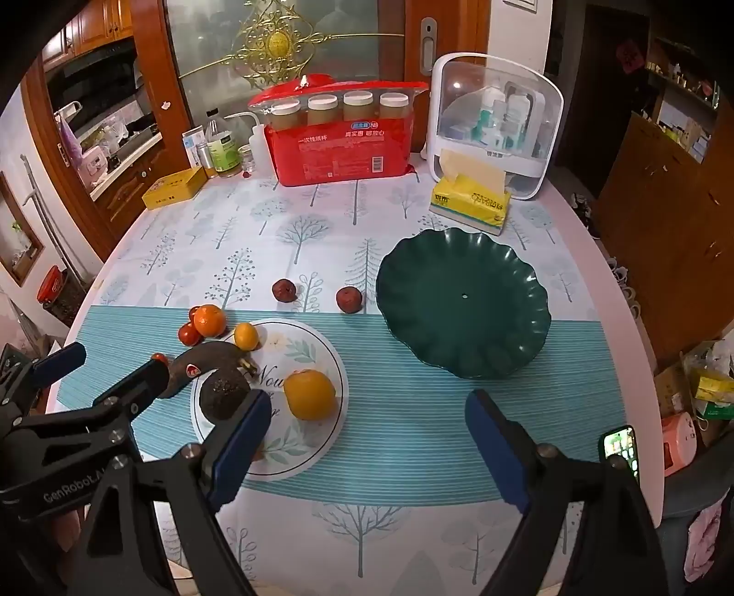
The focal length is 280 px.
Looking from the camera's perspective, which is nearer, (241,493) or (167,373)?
(167,373)

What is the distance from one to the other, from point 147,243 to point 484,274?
685 millimetres

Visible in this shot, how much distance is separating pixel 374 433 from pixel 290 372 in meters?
0.12

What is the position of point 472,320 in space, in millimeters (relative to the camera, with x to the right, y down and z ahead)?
(133, 7, 339)

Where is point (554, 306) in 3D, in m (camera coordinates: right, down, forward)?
(0.281, -0.013, 0.355)

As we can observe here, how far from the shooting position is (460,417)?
0.918 ft

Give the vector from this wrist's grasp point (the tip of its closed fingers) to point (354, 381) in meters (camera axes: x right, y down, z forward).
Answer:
(-0.016, 0.038, 0.179)

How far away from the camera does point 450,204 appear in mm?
441

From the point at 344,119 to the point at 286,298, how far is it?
34.9cm

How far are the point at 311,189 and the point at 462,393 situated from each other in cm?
47.8

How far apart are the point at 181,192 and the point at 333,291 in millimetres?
533

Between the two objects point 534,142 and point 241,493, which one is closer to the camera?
point 241,493

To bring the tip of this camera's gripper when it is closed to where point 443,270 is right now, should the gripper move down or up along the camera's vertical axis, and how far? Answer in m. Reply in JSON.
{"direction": "up", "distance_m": 0.100}

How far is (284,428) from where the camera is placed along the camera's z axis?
0.911 ft

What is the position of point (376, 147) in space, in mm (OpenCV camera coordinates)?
(17, -327, 476)

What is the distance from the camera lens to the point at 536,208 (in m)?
0.50

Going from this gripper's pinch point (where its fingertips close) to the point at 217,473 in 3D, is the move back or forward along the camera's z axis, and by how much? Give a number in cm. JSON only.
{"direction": "back", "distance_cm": 6.2}

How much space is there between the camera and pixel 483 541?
199 mm

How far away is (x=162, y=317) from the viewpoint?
1.190ft

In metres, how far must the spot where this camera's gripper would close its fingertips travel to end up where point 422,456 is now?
0.18

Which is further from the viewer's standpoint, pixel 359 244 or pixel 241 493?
pixel 359 244

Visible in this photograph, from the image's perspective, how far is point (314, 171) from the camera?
1.670 feet

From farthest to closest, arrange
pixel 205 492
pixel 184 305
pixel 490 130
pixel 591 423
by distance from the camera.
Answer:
1. pixel 490 130
2. pixel 184 305
3. pixel 591 423
4. pixel 205 492

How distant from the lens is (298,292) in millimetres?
380

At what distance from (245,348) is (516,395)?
1.087ft

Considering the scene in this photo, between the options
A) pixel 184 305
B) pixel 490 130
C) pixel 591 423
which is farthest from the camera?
pixel 490 130

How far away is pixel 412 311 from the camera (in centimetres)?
34.8
